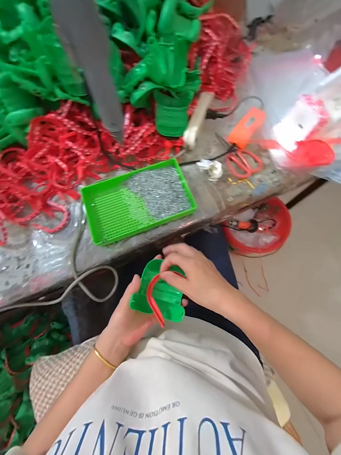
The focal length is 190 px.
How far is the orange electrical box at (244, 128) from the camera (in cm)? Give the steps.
Opposite edges: (260, 109), (234, 144)
Real span ≈ 12.0 cm
Span in pixels = √((260 - 234)² + (144 - 109)²) = 44 px
Distance from the camera = focal length · real span / span in pixels = 190 · 12.0 / 44 = 51.8 cm
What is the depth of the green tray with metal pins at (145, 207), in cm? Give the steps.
Opposite edges: (87, 221), (188, 185)
Real span ≈ 25.7 cm
Span in pixels = √((188 - 87)² + (221 - 185)²) = 107 px
Distance from the camera = focal length · real span / span in pixels = 190 · 25.7 / 107 = 45.6 cm
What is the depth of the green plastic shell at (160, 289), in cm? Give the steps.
Opposite edges: (162, 259), (163, 317)
Real span ≈ 10.7 cm
Span in pixels = √((163 - 162)² + (317 - 259)²) = 58 px
Distance from the camera = focal length · real span / span in pixels = 190 · 10.7 / 58 = 35.1 cm
